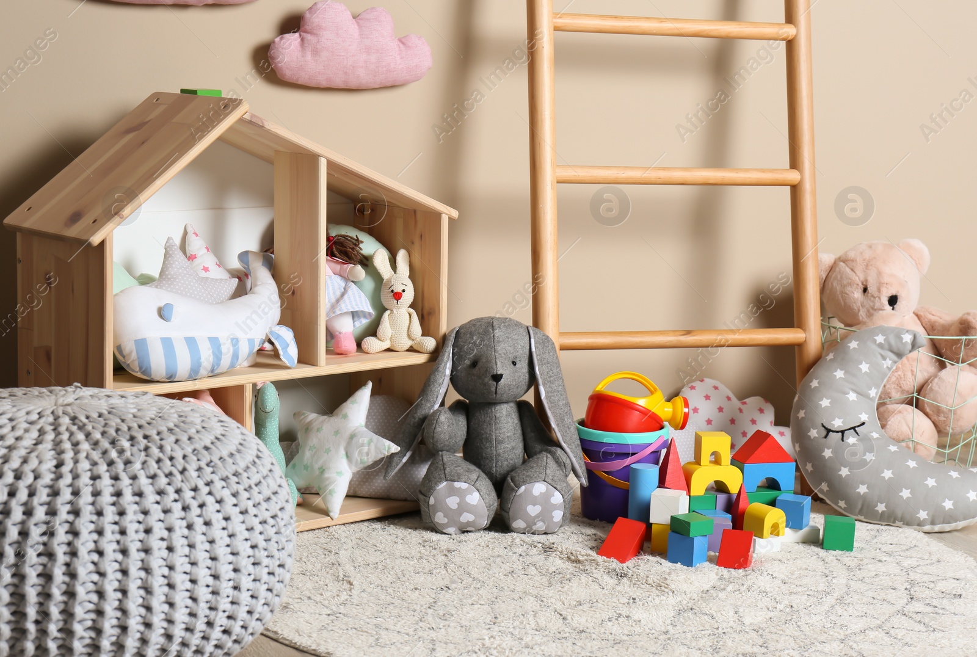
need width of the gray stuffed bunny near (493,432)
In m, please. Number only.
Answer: 0.27
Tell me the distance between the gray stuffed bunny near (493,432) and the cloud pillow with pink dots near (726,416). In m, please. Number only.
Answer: 0.53
